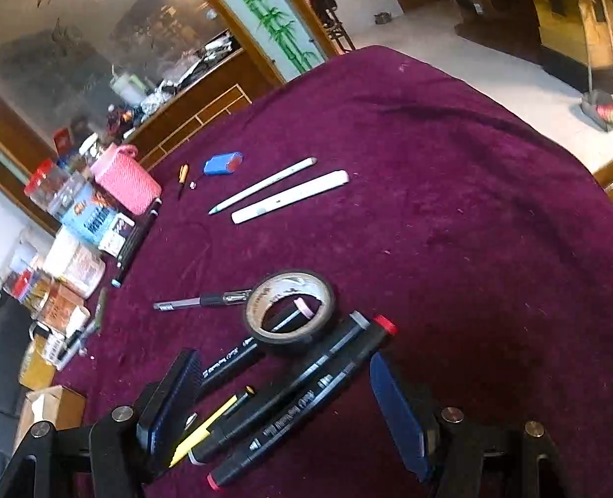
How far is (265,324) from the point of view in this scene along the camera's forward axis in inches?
7.90

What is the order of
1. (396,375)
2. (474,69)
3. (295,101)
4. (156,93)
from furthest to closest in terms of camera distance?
(474,69), (156,93), (295,101), (396,375)

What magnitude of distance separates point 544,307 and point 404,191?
139mm

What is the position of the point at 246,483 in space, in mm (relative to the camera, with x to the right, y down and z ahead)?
(-34, 142, 142)

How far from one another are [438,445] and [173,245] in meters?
0.38

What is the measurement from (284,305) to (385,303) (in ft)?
0.23

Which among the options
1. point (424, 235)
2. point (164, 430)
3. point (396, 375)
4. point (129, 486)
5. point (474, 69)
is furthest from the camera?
point (474, 69)

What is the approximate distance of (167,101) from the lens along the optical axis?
101.8 centimetres

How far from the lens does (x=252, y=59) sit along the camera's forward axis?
0.99 meters

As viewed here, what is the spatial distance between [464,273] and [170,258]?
0.33 meters

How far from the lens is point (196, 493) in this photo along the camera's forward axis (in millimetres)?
148

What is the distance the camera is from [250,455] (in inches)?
5.60

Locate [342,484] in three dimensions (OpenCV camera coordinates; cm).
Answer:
(2.1, 12.0, 12.2)

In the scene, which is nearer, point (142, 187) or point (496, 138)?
point (496, 138)

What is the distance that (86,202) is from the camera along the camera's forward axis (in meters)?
0.46

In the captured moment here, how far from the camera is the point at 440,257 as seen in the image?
0.592ft

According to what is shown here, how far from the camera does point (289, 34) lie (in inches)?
41.53

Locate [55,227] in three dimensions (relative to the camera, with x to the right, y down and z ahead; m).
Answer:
(-1.484, -0.164, 1.359)

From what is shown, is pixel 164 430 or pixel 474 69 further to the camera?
pixel 474 69

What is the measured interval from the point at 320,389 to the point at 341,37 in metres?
3.80

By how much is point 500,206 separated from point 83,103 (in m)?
1.65

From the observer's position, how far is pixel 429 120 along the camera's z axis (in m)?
0.27

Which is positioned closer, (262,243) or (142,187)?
(262,243)
